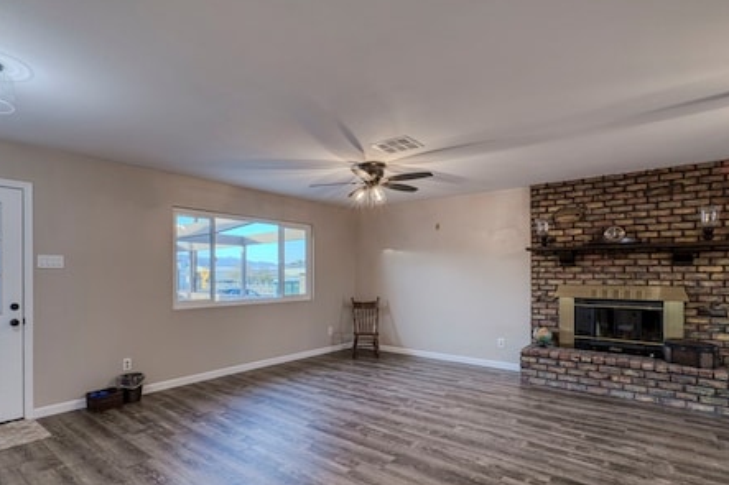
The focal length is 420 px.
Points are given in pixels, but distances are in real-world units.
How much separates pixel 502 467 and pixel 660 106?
8.79 feet

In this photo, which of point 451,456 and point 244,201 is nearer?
point 451,456

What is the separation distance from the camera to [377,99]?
111 inches

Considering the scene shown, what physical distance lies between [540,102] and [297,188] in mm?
3207

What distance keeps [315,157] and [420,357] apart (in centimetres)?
378

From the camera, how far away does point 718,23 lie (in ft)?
7.29

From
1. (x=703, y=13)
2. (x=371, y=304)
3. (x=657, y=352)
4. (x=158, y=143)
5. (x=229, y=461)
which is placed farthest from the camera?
(x=371, y=304)

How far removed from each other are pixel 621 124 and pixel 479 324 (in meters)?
3.32

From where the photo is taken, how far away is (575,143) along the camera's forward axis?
3.99m

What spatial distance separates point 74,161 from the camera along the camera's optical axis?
3.76 meters

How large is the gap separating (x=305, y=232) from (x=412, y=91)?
4.00m

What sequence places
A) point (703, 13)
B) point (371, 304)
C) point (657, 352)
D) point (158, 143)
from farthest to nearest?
point (371, 304) > point (657, 352) > point (158, 143) > point (703, 13)

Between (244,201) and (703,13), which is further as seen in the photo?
(244,201)

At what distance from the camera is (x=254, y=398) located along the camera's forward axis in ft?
13.5

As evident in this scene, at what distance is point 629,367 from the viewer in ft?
15.4

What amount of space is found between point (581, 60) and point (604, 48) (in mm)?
121

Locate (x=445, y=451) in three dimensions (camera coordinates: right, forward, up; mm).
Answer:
(582, 3105, -1575)

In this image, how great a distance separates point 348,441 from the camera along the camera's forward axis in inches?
126

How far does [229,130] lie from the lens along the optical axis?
10.7 ft

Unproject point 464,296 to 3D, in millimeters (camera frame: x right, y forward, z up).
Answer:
(1403, 6253, -818)

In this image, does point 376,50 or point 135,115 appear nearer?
point 376,50

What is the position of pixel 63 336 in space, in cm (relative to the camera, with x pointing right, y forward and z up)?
(-288, 356, -89)

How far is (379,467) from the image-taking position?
9.11 ft
